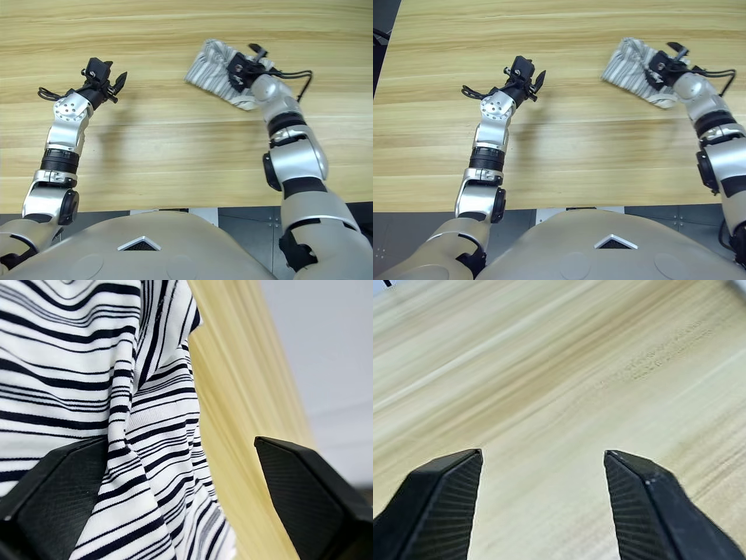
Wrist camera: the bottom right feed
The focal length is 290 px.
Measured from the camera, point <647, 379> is 7.9 in away.
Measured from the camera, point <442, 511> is 2.6 in away.
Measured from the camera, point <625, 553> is 3.1 in away.
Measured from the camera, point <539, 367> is 9.9 in away.
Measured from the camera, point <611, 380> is 8.3 in away.
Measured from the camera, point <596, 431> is 7.1 in away.
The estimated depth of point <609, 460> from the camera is 3.6 in.
